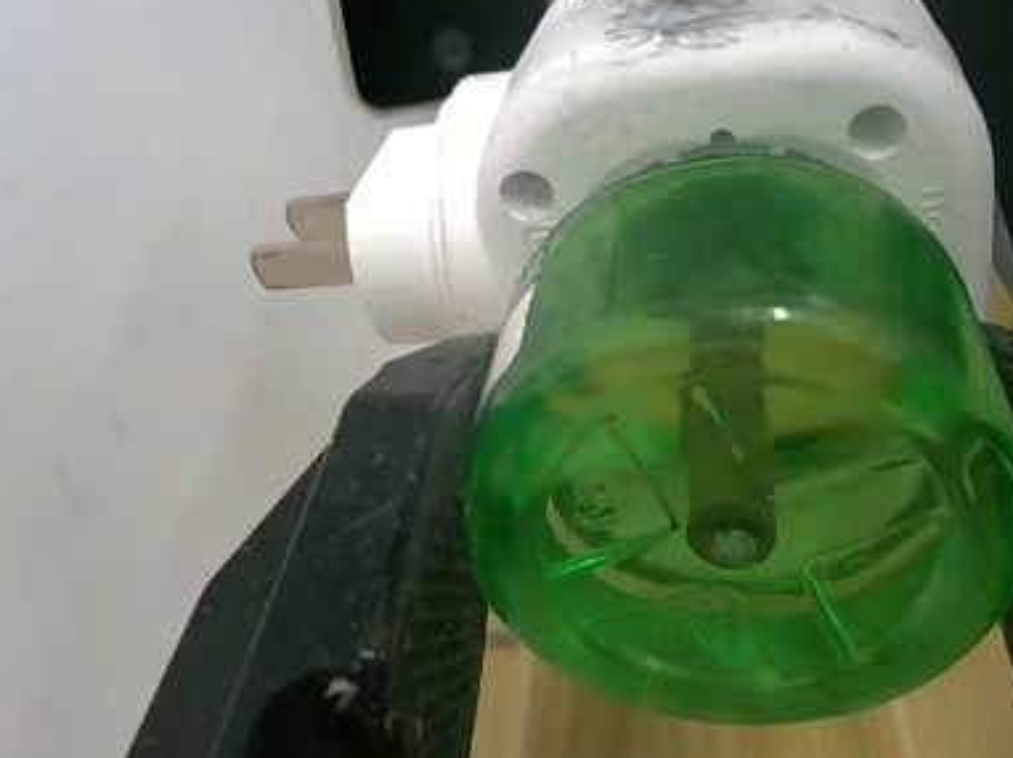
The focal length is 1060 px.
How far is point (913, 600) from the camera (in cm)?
7.7
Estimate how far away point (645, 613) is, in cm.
8.1
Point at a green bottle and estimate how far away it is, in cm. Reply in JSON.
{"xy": [757, 496], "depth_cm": 7.6}
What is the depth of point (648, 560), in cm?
7.9
